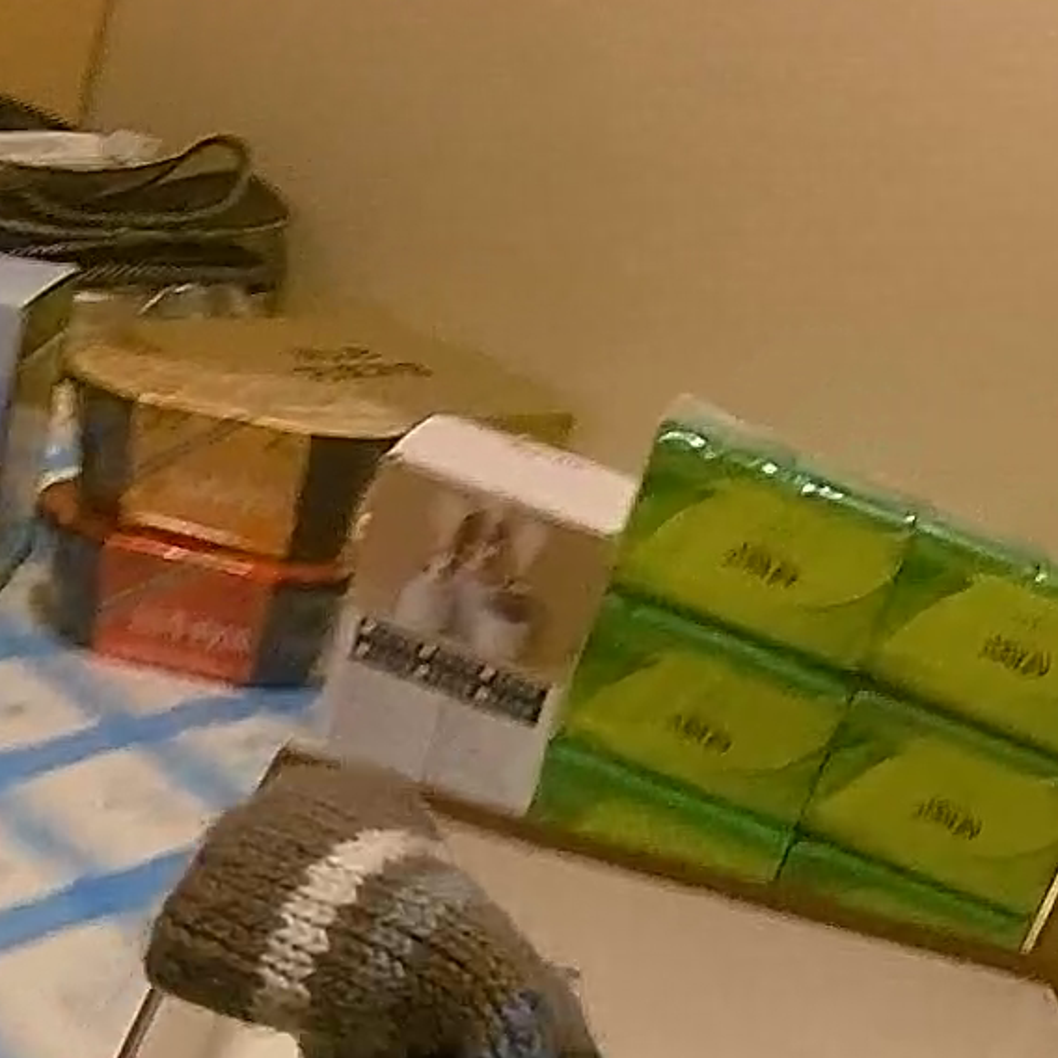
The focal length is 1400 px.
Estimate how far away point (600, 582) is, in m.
0.70
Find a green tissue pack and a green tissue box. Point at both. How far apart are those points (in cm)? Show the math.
Green tissue pack: pixel (719, 714), depth ≈ 67.7 cm
Green tissue box: pixel (740, 537), depth ≈ 65.1 cm
Gap across the image ≈ 8.4 cm
Depth gap = 67.7 - 65.1 = 2.6 cm
Distance = sqrt(gap across the image^2 + depth gap^2) = sqrt(8.4^2 + 2.6^2) = 8.8 cm
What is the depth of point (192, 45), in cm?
158.1
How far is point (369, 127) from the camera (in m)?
1.45
